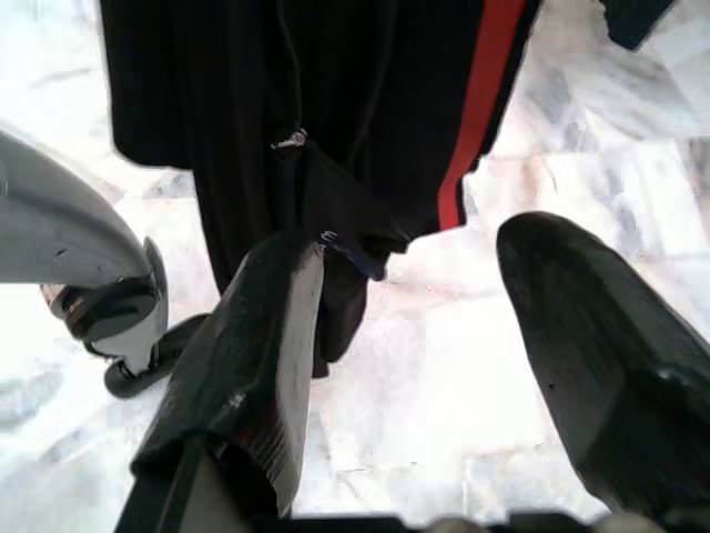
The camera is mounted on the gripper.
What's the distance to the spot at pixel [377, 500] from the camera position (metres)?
0.69 m
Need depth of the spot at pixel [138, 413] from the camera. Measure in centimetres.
69 cm
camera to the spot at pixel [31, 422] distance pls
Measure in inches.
27 in
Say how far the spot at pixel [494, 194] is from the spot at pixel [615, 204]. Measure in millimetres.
273 mm
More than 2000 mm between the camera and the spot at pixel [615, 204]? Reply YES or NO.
NO
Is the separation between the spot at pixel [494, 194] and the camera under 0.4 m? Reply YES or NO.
NO
